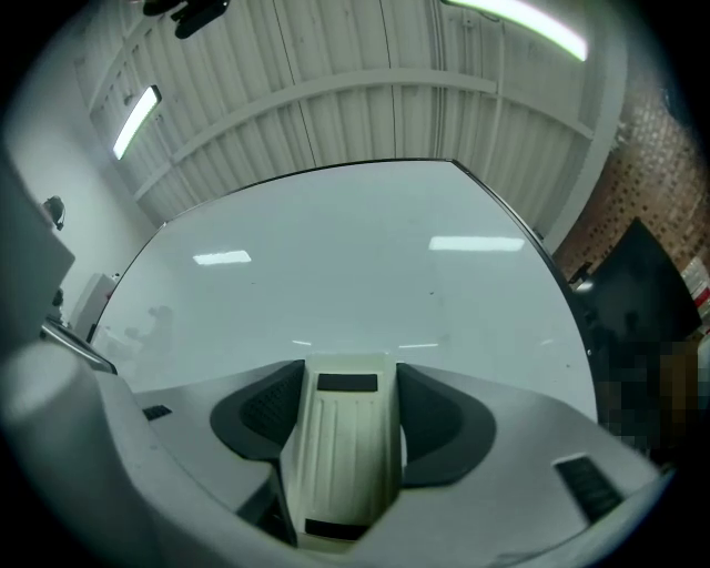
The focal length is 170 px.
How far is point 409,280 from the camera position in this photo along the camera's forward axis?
156 millimetres

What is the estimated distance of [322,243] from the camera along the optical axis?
20.2 cm

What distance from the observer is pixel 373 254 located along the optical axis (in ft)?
0.592

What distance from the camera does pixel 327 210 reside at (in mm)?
246

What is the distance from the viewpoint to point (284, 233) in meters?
0.228

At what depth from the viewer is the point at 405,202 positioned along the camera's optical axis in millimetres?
234

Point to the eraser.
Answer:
(345, 444)

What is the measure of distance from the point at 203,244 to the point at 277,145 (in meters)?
1.478

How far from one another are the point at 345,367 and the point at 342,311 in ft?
0.226

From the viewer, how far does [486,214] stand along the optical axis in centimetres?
20.0

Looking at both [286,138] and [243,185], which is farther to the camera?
[243,185]

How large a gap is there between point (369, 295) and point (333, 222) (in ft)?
0.419

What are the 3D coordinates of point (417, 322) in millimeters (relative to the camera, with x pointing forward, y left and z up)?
(132, -53, -33)

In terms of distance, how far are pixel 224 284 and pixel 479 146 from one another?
1873mm

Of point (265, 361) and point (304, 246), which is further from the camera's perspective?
point (304, 246)

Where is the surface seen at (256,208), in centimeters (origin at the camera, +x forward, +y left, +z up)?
(30.2, 20.0, 15.4)

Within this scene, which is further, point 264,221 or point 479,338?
point 264,221

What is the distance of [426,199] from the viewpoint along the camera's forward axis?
0.234m
